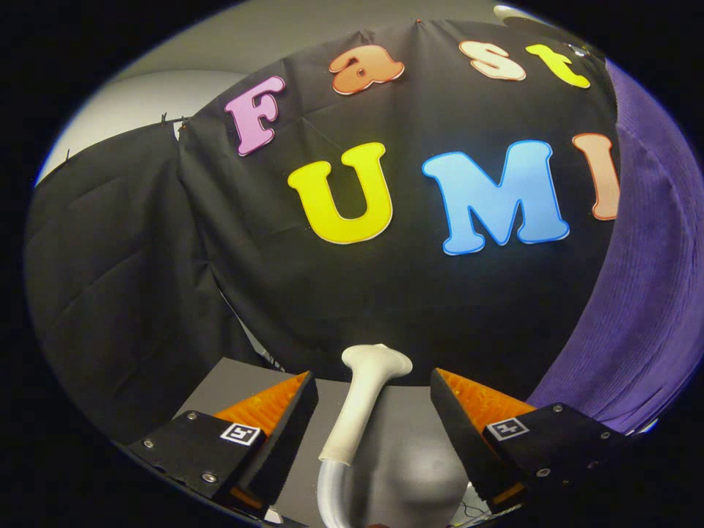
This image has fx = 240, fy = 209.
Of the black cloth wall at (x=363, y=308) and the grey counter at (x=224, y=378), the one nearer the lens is the grey counter.
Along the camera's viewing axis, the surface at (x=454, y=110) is 18 in out.
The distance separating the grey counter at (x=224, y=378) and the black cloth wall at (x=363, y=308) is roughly 19 in.
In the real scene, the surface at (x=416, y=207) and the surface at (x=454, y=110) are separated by 13 in, point to point.
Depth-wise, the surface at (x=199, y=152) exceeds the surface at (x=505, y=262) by 6 in.
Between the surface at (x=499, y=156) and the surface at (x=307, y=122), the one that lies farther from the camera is the surface at (x=307, y=122).
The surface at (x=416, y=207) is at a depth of 23 in.
